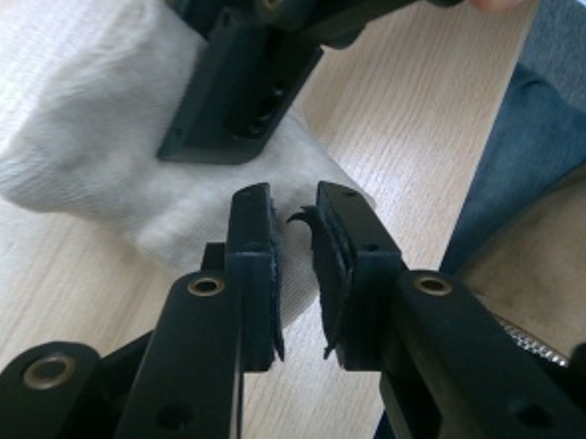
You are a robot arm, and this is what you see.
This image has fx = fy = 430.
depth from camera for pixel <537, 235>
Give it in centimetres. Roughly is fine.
About 20 cm.
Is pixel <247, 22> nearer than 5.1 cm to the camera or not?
No.
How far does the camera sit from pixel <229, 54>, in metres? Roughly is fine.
About 0.09 m.
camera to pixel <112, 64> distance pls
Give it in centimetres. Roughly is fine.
About 9 cm.
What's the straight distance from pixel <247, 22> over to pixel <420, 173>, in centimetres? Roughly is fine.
About 9 cm.
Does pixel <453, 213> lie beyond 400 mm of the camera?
No.
